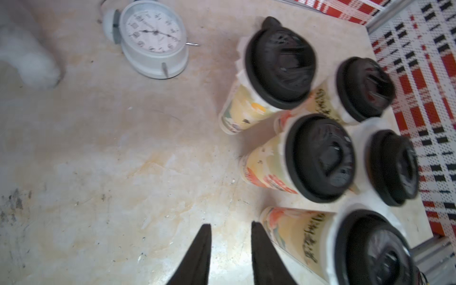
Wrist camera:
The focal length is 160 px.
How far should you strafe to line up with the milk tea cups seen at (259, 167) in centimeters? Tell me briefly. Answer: Probably 4.1 cm to the right.
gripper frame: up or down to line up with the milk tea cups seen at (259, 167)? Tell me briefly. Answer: Go down.
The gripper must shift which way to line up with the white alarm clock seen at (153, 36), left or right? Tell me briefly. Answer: That's left.
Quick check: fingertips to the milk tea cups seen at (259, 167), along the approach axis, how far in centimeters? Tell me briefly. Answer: That'd be 12.5 cm.
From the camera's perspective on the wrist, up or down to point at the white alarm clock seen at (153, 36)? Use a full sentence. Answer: Shift up, then it points at the white alarm clock seen at (153, 36).
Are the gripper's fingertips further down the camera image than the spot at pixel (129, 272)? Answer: No.
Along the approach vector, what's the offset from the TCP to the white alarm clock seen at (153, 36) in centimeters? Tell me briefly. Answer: Roughly 25.8 cm ahead of the tips.
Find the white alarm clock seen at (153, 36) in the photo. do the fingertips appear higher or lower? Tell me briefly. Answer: In the photo, the fingertips appear lower than the white alarm clock seen at (153, 36).
